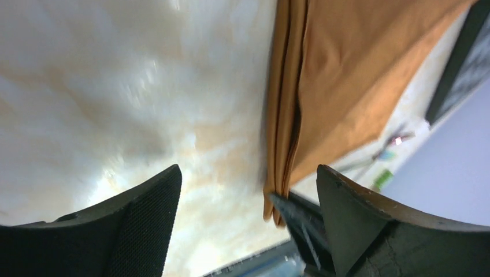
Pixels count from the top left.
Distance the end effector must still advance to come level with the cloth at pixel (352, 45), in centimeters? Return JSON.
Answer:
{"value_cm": 9.6}
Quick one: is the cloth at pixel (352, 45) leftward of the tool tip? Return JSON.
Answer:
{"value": false}
